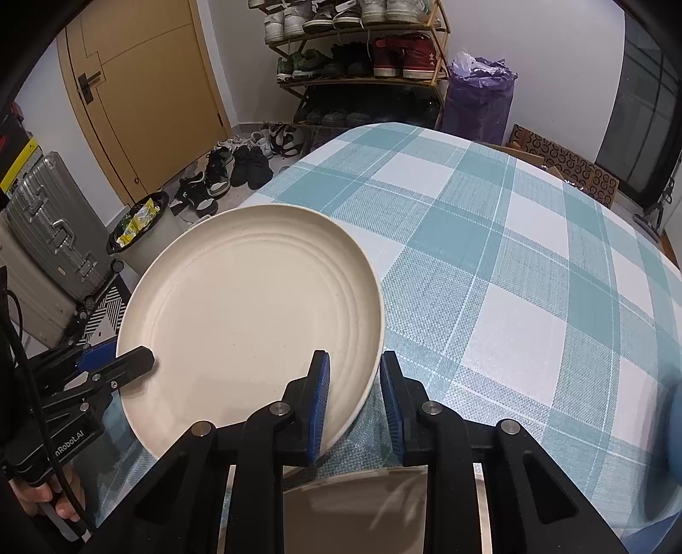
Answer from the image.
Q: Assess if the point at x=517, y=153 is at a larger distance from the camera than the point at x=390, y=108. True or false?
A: False.
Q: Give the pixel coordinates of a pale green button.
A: There isn't a pale green button in this view.
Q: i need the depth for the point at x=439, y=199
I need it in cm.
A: 24.0 cm or so.
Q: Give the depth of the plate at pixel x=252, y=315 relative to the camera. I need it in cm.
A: Estimated at 17.0 cm.
